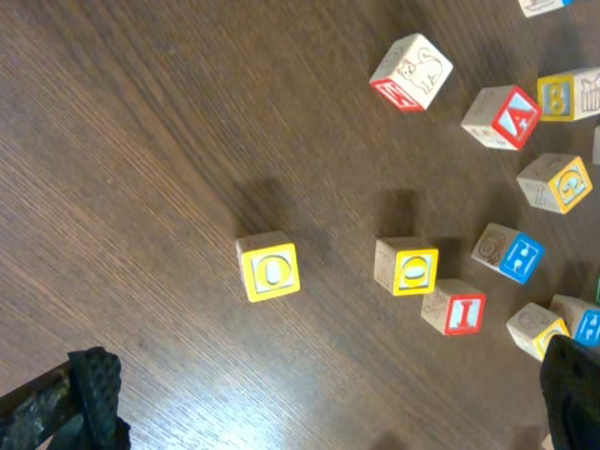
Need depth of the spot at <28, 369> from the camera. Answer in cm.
Approx. 23.9 cm.
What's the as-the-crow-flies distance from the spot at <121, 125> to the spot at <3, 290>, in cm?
Approx. 11.1 cm.
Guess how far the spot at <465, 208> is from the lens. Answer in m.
Approx. 0.293 m.
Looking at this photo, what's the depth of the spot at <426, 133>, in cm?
Approx. 27.1 cm.
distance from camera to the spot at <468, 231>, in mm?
Approx. 298 mm.
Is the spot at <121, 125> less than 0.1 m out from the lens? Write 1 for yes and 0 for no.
0
